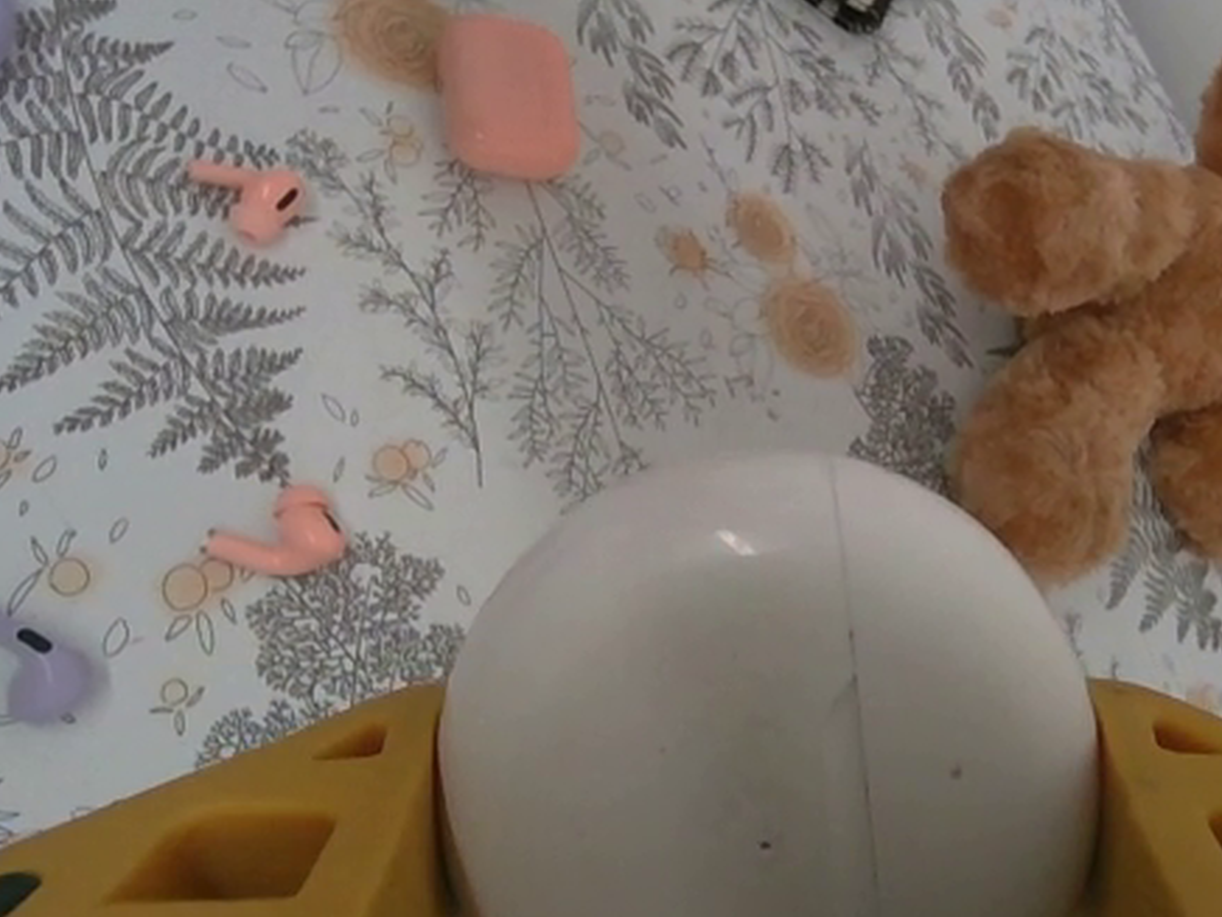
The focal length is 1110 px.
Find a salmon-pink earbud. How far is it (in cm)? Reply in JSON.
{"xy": [306, 531], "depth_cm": 27.2}
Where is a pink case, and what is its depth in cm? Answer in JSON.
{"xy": [508, 77], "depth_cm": 36.1}
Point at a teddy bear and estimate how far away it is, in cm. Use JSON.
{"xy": [1217, 315], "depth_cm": 42.9}
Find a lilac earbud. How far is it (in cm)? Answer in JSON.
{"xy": [51, 680], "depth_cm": 23.3}
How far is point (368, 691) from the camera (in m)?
0.275
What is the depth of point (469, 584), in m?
0.301
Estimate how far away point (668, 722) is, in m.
0.074
